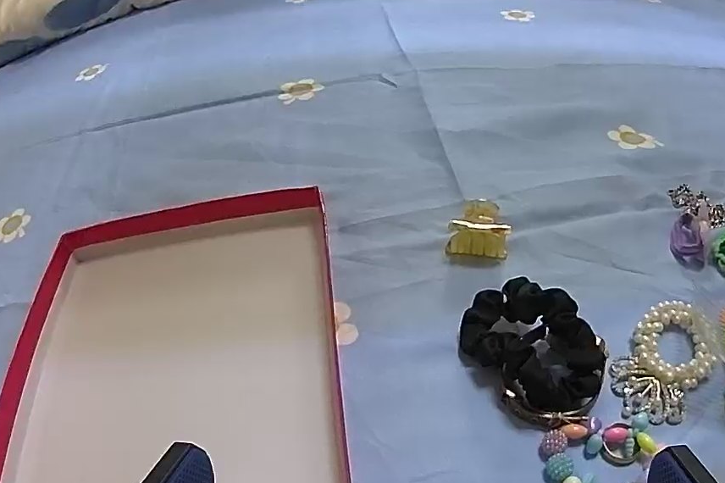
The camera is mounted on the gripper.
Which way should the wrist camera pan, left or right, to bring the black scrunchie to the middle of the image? Right
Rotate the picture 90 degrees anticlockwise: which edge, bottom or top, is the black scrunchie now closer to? Top
